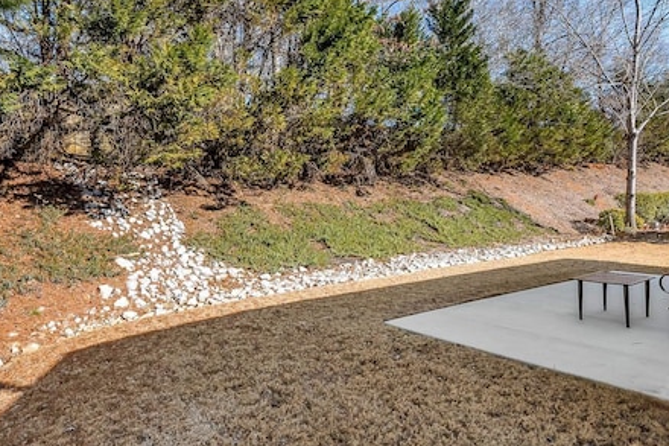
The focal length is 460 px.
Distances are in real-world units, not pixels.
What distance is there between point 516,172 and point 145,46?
13.8 meters

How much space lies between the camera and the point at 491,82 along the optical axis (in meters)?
14.9

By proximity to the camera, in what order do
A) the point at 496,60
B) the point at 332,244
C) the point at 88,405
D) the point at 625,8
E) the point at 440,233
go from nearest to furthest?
the point at 88,405 → the point at 332,244 → the point at 440,233 → the point at 625,8 → the point at 496,60

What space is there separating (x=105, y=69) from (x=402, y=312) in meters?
5.07

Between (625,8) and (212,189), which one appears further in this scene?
(625,8)

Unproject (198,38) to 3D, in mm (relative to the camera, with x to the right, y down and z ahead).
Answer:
(-2099, -2828, 6836)

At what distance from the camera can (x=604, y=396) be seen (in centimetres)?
302

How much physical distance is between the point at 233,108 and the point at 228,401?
619 cm

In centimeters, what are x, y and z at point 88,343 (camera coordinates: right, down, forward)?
(-242, 118, 437)

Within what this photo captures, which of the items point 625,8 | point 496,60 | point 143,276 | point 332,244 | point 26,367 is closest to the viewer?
point 26,367

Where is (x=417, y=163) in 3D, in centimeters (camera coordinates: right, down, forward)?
(218, -159, 1231)

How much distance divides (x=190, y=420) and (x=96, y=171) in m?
6.28

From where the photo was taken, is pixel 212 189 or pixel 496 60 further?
pixel 496 60

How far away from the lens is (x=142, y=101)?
6561 millimetres

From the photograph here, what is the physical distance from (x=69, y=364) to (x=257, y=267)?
3.80 meters

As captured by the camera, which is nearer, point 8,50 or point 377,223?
point 8,50

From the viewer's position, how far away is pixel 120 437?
8.63 feet

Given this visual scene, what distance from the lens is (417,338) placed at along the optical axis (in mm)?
4244

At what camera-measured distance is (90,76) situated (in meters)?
6.28

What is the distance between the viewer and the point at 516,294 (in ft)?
19.0

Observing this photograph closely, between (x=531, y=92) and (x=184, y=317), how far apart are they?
1513 cm

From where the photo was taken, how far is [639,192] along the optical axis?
17.7m

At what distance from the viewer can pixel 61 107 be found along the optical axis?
675 cm
